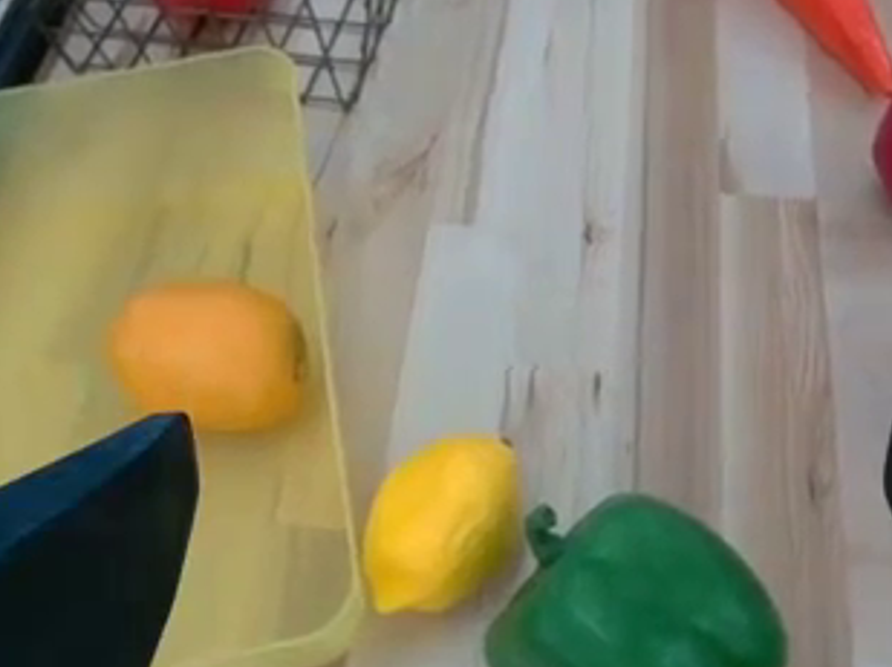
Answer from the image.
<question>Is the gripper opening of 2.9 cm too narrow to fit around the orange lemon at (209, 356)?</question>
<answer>Yep</answer>
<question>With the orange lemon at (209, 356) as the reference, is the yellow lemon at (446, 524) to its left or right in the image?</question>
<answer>Right</answer>
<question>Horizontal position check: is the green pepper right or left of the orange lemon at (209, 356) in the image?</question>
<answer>Right</answer>
